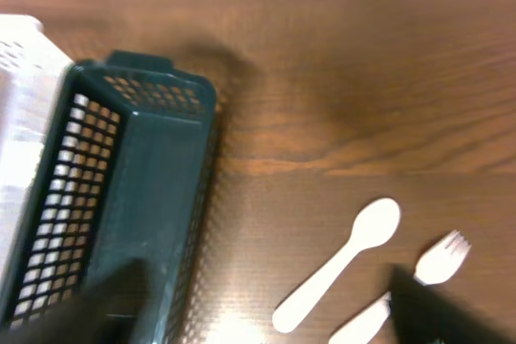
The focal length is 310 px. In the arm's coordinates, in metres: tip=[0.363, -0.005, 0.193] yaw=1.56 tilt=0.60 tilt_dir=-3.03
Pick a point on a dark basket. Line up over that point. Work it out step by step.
Dark basket: pixel (116, 201)
Going straight down, the gripper lands at: (284, 243)
Error right in the image ≈ -0.171 m
Error up in the image ≈ 0.041 m
Image right, in the arm's axes = (cos(yaw), sin(yaw)) = (cos(1.56), sin(1.56)) = (0.011, 1.000)
Image up, in the arm's axes = (-sin(yaw), cos(yaw)) = (-1.000, 0.011)
Move = error right · image right + error up · image up = -0.171 · (0.011, 1.000) + 0.041 · (-1.000, 0.011) = (-0.043, -0.171) m
Target = tip + move = (0.363, -0.005) + (-0.043, -0.171) = (0.320, -0.176) m
Distance to move = √((-0.043)² + (-0.171)²) = 0.176 m
Lined up to begin with (within 0.02 m)? 0.176 ≥ 0.02, so no
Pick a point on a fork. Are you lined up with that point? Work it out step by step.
Fork: pixel (440, 261)
Going straight down, the gripper lands at: (284, 243)
Error right in the image ≈ 0.139 m
Error up in the image ≈ -0.013 m
Image right, in the arm's axes = (cos(yaw), sin(yaw)) = (cos(1.56), sin(1.56)) = (0.011, 1.000)
Image up, in the arm's axes = (-sin(yaw), cos(yaw)) = (-1.000, 0.011)
Move = error right · image right + error up · image up = 0.139 · (0.011, 1.000) + (-0.013) · (-1.000, 0.011) = (0.015, 0.139) m
Target = tip + move = (0.363, -0.005) + (0.015, 0.139) = (0.378, 0.134) m
Distance to move = √(0.015² + 0.139²) = 0.140 m
Lined up (within 0.02 m)? 0.140 ≥ 0.02, so no
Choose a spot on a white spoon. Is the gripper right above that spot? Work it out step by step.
White spoon: pixel (376, 221)
Going straight down, the gripper lands at: (284, 243)
Error right in the image ≈ 0.087 m
Error up in the image ≈ 0.022 m
Image right, in the arm's axes = (cos(yaw), sin(yaw)) = (cos(1.56), sin(1.56)) = (0.011, 1.000)
Image up, in the arm's axes = (-sin(yaw), cos(yaw)) = (-1.000, 0.011)
Move = error right · image right + error up · image up = 0.087 · (0.011, 1.000) + 0.022 · (-1.000, 0.011) = (-0.021, 0.087) m
Target = tip + move = (0.363, -0.005) + (-0.021, 0.087) = (0.342, 0.082) m
Distance to move = √((-0.021)² + 0.087²) = 0.089 m
Lined up (within 0.02 m)? 0.089 ≥ 0.02, so no
